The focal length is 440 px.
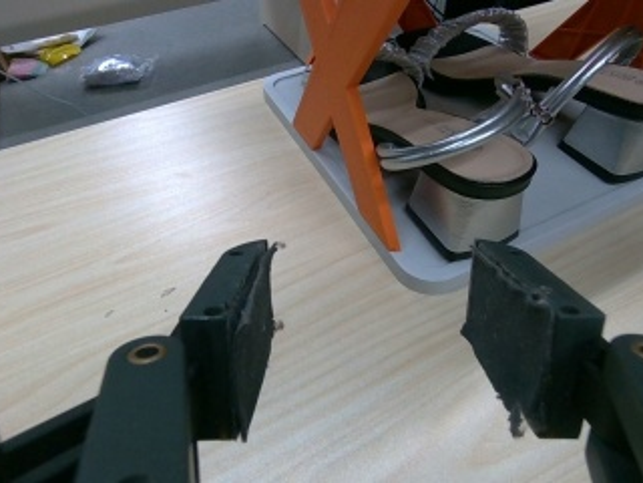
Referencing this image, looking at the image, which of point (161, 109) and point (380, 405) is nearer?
point (380, 405)

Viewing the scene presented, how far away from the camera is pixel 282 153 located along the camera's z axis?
1.091 ft

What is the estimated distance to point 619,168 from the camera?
0.267 meters

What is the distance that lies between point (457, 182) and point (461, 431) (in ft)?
0.379

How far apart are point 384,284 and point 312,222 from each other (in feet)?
0.217

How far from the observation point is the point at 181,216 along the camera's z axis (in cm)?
29.3

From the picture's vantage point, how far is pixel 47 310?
0.817ft

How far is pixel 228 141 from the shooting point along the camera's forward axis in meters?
0.347

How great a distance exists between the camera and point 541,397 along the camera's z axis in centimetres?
7.3

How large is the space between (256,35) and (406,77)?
75.29 inches

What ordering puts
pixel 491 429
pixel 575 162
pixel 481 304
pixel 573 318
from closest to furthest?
1. pixel 573 318
2. pixel 481 304
3. pixel 491 429
4. pixel 575 162

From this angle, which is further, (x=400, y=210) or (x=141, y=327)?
(x=400, y=210)

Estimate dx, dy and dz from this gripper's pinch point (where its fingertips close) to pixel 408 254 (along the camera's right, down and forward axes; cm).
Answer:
(3.6, 0.0, 13.3)

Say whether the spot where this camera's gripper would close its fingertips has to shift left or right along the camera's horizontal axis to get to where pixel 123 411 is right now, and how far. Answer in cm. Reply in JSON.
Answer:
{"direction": "left", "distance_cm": 3.9}

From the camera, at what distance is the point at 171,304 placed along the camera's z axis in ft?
0.808

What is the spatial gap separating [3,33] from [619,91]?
157.1 cm

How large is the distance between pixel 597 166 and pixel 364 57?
0.182 m

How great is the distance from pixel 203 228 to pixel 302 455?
0.508 feet

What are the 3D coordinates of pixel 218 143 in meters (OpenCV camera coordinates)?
(-0.081, -0.077, 0.345)

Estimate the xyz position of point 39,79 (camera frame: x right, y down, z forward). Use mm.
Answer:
(-1187, -681, 1857)

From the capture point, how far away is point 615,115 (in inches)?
9.99

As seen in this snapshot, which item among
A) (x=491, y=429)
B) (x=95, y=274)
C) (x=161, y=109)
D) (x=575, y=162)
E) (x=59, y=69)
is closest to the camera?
(x=491, y=429)

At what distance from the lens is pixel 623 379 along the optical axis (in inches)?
2.35

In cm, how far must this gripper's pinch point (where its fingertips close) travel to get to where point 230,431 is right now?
5.4

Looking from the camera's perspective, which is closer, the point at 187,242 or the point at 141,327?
the point at 141,327

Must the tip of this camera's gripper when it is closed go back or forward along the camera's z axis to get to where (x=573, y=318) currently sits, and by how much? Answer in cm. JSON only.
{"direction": "back", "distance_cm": 4.5}

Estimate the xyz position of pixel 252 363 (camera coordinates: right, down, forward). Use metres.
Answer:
(-0.013, 0.024, 0.086)
